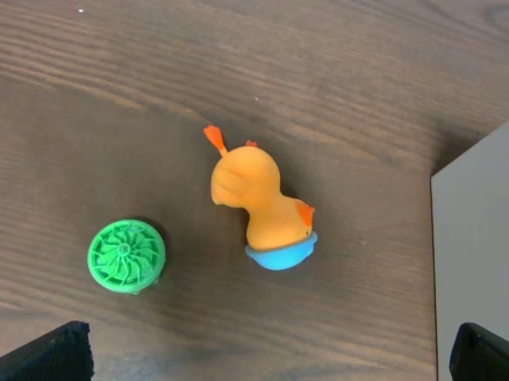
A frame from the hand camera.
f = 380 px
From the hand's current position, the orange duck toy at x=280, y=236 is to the right.
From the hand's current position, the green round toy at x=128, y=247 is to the left.
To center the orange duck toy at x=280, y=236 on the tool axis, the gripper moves 0.4 inches to the right and 2.4 inches down.
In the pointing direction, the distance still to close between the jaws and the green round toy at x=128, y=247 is 5.9 inches.
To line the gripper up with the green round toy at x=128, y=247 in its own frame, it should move 3.7 inches to the left and 2.6 inches down.
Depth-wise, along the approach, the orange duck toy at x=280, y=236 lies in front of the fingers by 6.3 inches.
